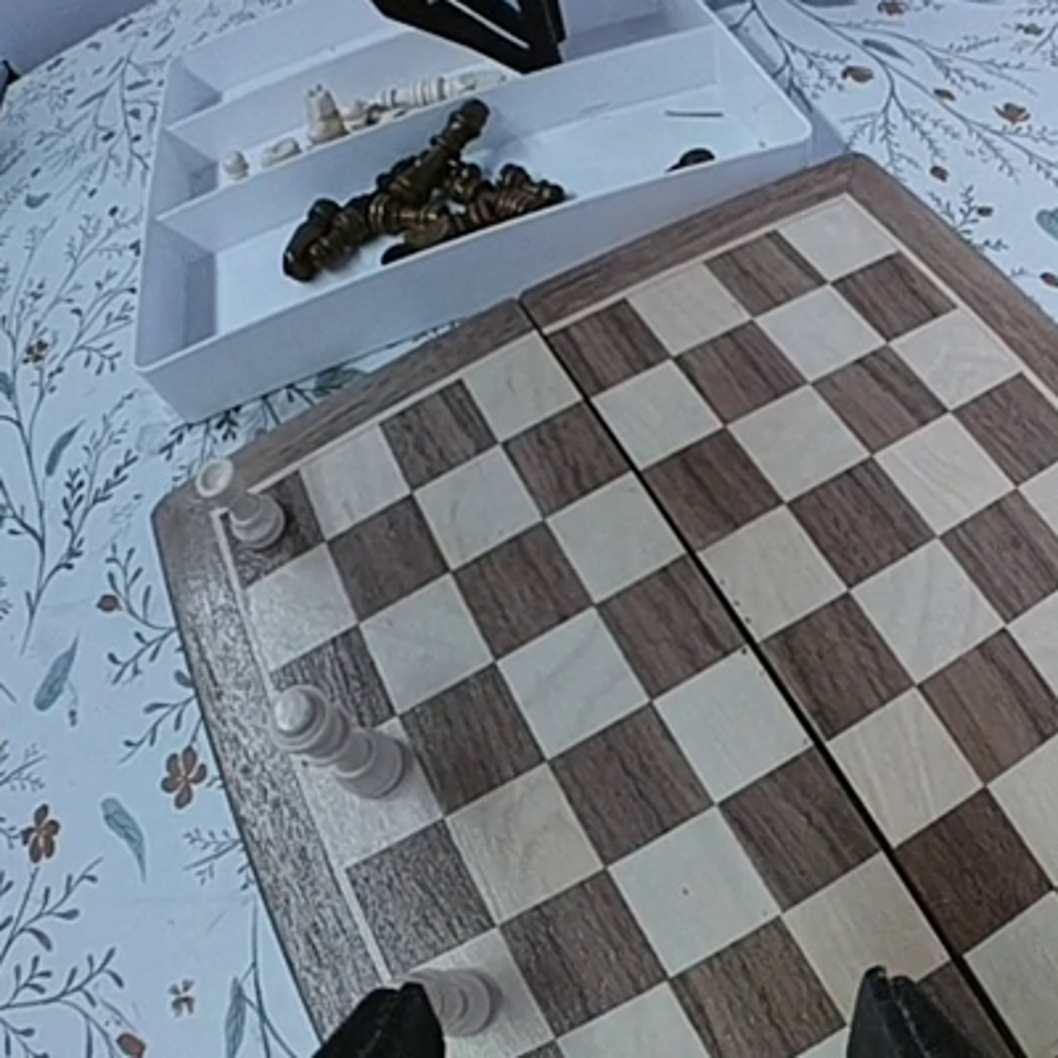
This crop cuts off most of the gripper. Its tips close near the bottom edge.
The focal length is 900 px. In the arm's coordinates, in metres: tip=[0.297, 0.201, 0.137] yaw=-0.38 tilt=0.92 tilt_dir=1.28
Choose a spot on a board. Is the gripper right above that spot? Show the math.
Board: at (834, 599)
Spot straight below the gripper: (688, 1010)
Error right in the image ≈ 0.042 m
Error up in the image ≈ 0.100 m
Image right, in the arm's axes = (cos(yaw), sin(yaw)) = (cos(-0.38), sin(-0.38)) = (0.929, -0.371)
Image up, in the arm's axes = (-sin(yaw), cos(yaw)) = (0.371, 0.929)
Move = error right × image right + error up × image up = 0.042 × (0.929, -0.371) + 0.100 × (0.371, 0.929) = (0.076, 0.077) m
New position = tip + move = (0.297, 0.201) + (0.076, 0.077) = (0.373, 0.278) m
Length of the move = √(0.076² + 0.077²) = 0.108 m
Lined up (within 0.02 m)? 0.108 ≥ 0.02, so no
